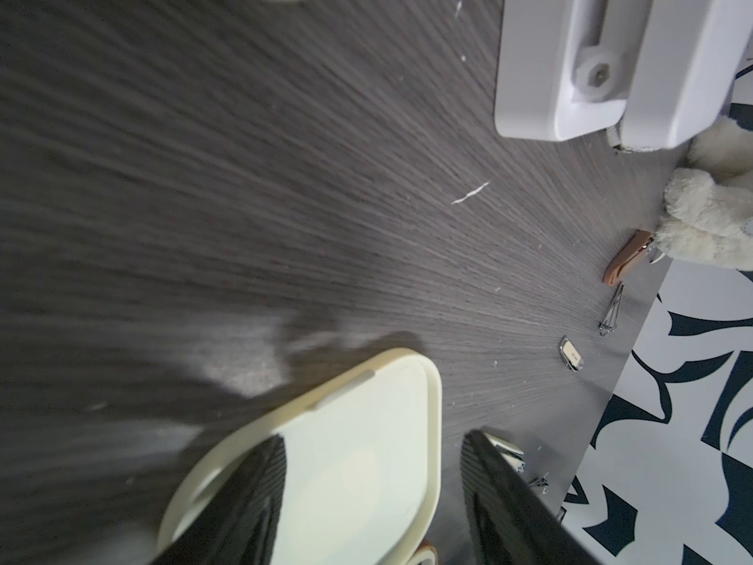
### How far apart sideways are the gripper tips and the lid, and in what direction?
Estimate: 0.2 centimeters to the left.

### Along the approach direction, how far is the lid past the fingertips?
1.8 centimeters along the approach axis.

